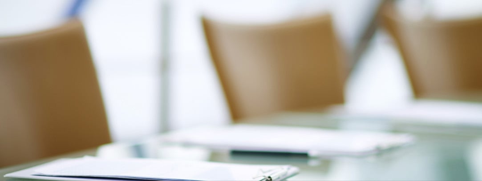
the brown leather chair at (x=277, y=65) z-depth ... 2.566 metres.
